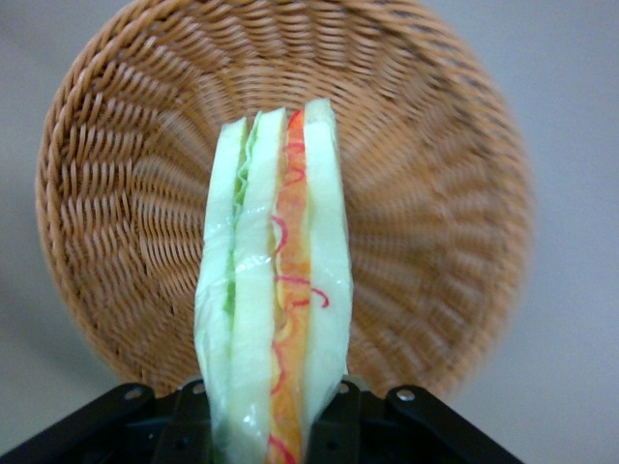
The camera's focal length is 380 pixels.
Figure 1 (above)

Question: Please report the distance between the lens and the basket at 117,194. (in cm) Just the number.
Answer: 26.3

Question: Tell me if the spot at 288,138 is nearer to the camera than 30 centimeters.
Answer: yep

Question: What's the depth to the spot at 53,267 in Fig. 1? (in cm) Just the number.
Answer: 24.1

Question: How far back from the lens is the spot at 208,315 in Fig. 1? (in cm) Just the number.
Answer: 11.3

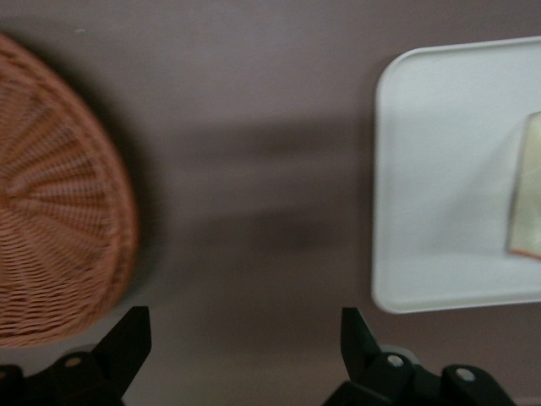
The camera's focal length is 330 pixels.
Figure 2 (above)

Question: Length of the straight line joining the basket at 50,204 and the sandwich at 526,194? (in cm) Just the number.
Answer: 46.1

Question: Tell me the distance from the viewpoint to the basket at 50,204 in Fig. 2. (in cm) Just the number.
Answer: 30.9

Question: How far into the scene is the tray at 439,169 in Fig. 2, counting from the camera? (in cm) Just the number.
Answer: 31.2

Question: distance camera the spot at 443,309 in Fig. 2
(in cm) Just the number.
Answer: 37.3

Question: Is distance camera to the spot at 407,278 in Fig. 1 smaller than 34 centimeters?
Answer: yep

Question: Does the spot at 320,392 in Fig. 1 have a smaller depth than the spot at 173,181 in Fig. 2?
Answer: yep

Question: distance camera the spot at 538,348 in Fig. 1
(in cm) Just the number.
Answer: 28.0

